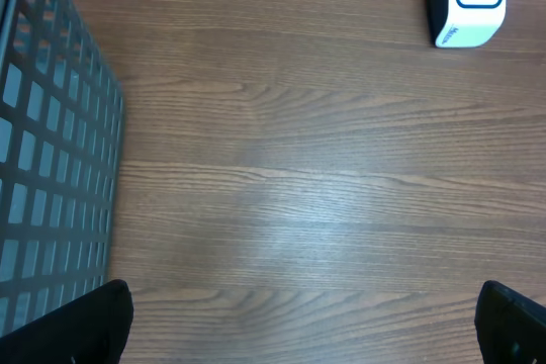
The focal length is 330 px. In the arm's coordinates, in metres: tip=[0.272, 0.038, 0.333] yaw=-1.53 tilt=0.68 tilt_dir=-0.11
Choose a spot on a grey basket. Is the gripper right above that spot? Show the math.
Grey basket: pixel (49, 115)
Where the gripper would land: (267, 263)
Gap right in the picture ≈ -0.174 m
Gap up in the picture ≈ 0.113 m
Picture right, in the arm's axes = (cos(yaw), sin(yaw)) = (cos(-1.53), sin(-1.53)) = (0.041, -0.999)
Picture up, in the arm's axes = (-sin(yaw), cos(yaw)) = (0.999, 0.041)
Move = gap right · picture right + gap up · picture up = -0.174 · (0.041, -0.999) + 0.113 · (0.999, 0.041) = (0.106, 0.178) m
Target = tip + move = (0.272, 0.038) + (0.106, 0.178) = (0.378, 0.216) m
Length of the move = √(0.106² + 0.178²) = 0.207 m
Lined up (within 0.02 m)? 0.207 ≥ 0.02, so no
